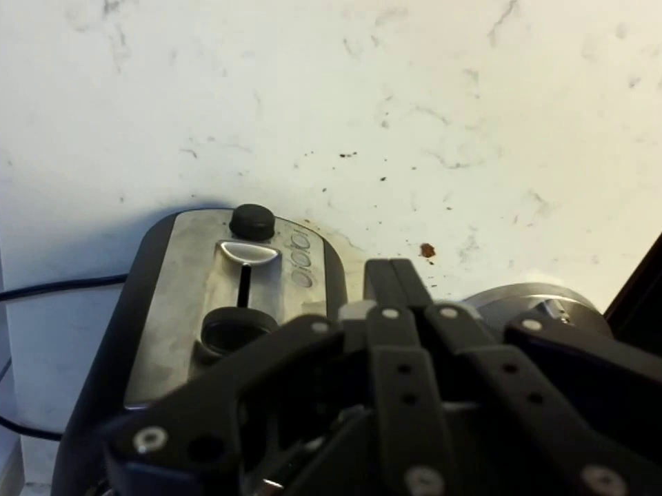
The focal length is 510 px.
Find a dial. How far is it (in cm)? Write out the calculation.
Pixel: (253, 222)
Edge pixels: (231, 219), (274, 225)
Size in pixels = sqrt((274 - 231)^2 + (225 - 219)^2) = 43 px
Actual size: about 2.7 cm
Distance = focal length * actual size / size in pixels = 510 * 2.7 / 43 = 32.0 cm
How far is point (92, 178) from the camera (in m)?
0.35
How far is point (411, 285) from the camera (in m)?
0.15
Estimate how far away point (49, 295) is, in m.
0.40
